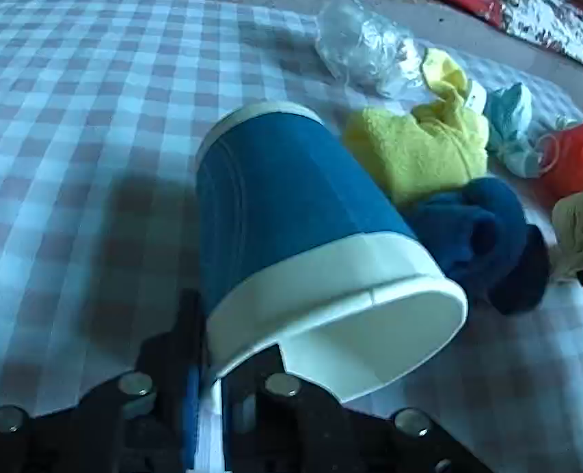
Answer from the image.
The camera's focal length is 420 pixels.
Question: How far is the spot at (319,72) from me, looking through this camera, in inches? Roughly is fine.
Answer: 11 inches

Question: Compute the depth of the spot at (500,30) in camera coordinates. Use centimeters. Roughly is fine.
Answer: 45 centimeters

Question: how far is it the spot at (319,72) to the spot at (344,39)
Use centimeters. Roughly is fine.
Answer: 4 centimeters

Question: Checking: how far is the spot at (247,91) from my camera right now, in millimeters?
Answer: 247 millimeters

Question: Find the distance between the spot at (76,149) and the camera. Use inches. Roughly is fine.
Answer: 7 inches

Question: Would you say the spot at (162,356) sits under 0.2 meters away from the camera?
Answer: Yep

